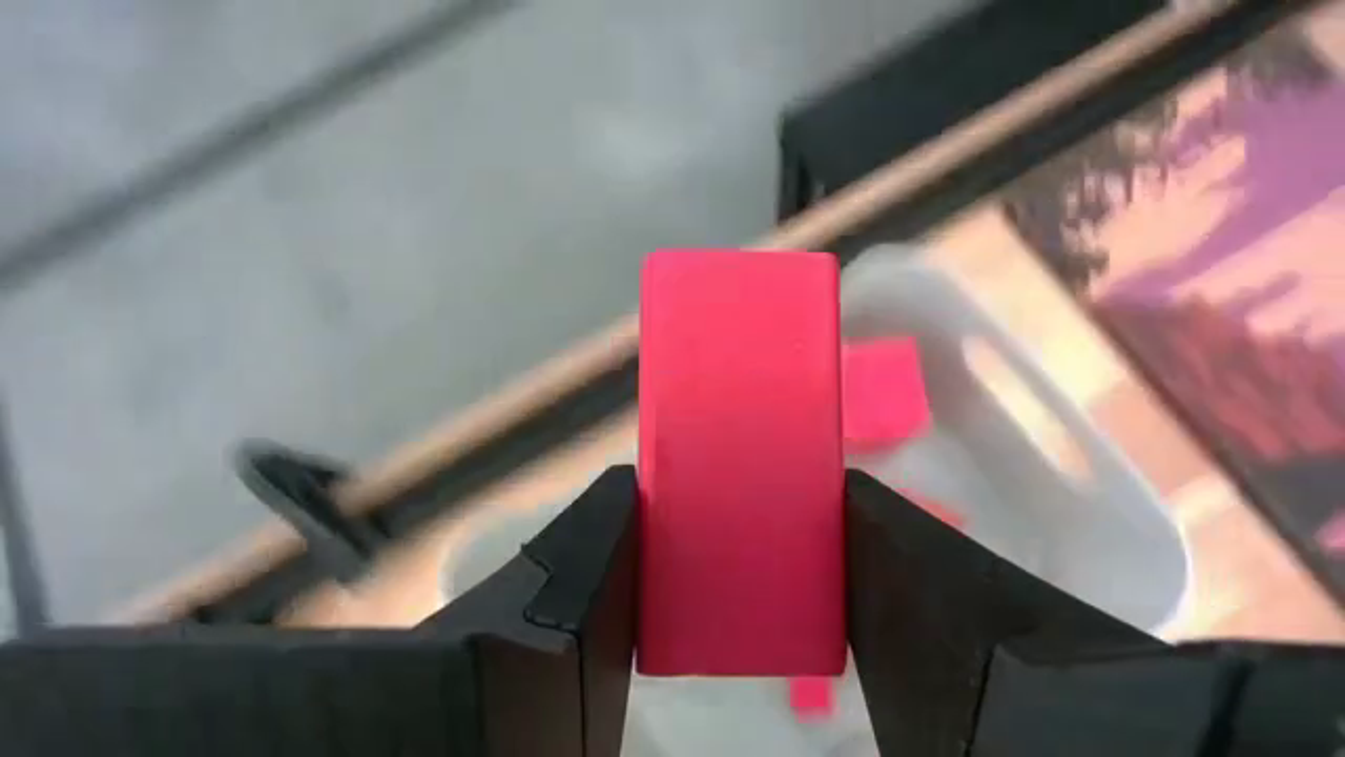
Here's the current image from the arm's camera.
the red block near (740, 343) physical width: 1 inch
